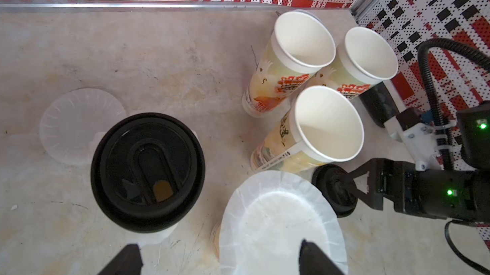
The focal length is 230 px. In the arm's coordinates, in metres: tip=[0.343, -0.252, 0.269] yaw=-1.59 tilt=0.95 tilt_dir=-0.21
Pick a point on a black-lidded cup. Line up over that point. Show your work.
Black-lidded cup: at (148, 172)
Where the gripper would land: (172, 248)
Offset right in the picture ≈ -0.037 m
Offset up in the picture ≈ 0.050 m
Picture right, in the arm's axes = (cos(yaw), sin(yaw)) = (cos(-1.59), sin(-1.59)) = (-0.019, -1.000)
Picture up, in the arm's axes = (-sin(yaw), cos(yaw)) = (1.000, -0.019)
Move = offset right · picture right + offset up · picture up = -0.037 · (-0.019, -1.000) + 0.050 · (1.000, -0.019) = (0.051, 0.036) m
Target = tip + move = (0.343, -0.252) + (0.051, 0.036) = (0.394, -0.216) m
Distance to move = √(0.051² + 0.036²) = 0.062 m
Lined up already (within 0.02 m)? 0.062 ≥ 0.02, so no
